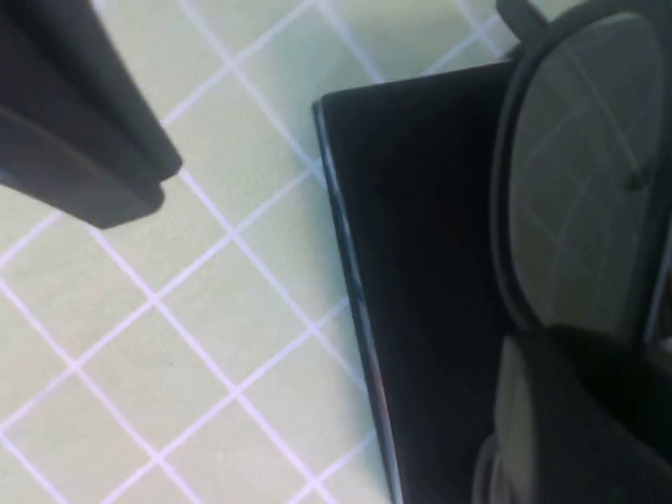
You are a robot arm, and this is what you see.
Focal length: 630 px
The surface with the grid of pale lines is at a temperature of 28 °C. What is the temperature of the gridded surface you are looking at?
28 °C
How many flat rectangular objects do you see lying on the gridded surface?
There is one.
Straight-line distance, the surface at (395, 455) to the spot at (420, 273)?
around 6 cm
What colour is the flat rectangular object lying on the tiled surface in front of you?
Black
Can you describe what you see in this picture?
A flat, dark rectangular object with a thin lighter edge lies on a pale surface with a grid of light lines, with a dark looped object over its right side and a dark gripper part at the left.
